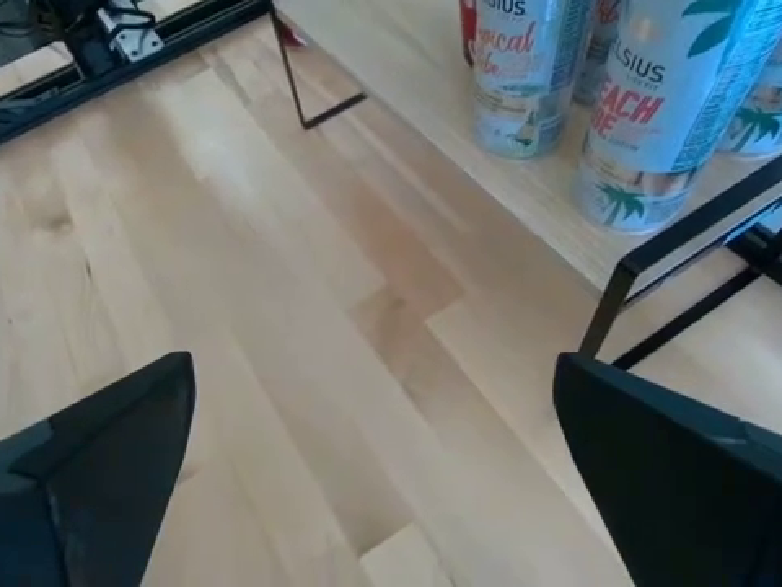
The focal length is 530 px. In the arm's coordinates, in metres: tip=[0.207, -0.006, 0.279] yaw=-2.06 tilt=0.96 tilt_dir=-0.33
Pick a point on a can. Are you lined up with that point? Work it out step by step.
Can: at (694, 46)
Spot straight below the gripper: (444, 562)
Error right in the image ≈ 0.119 m
Error up in the image ≈ 0.139 m
Image right, in the arm's axes = (cos(yaw), sin(yaw)) = (cos(-2.06), sin(-2.06)) = (-0.470, -0.883)
Image up, in the arm's axes = (-sin(yaw), cos(yaw)) = (0.883, -0.470)
Move = error right × image right + error up × image up = 0.119 × (-0.470, -0.883) + 0.139 × (0.883, -0.470) = (0.067, -0.170) m
Target = tip + move = (0.207, -0.006) + (0.067, -0.170) = (0.274, -0.176) m
Length of the move = √(0.067² + (-0.170)²) = 0.183 m
Lined up (within 0.02 m)? 0.183 ≥ 0.02, so no
